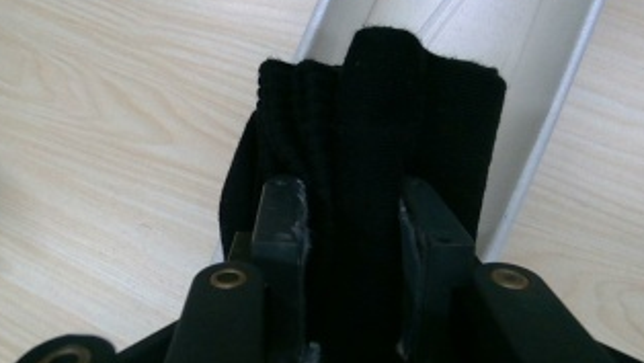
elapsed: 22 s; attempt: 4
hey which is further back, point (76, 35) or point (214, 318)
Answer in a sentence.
Between point (76, 35) and point (214, 318), the greater distance from the camera belongs to point (76, 35).
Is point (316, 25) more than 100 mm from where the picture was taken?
Yes.
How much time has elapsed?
22 s
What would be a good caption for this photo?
A robot gripper reaches around a dark fabric item by a pale tray on a light wooden surface.
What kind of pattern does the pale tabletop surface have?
Wood grain
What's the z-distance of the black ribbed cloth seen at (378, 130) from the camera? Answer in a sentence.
The range from the camera to the black ribbed cloth seen at (378, 130) is 102 mm.
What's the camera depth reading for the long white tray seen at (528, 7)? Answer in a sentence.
The distance between the lens and the long white tray seen at (528, 7) is 273 mm.
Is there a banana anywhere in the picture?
No, there isn't
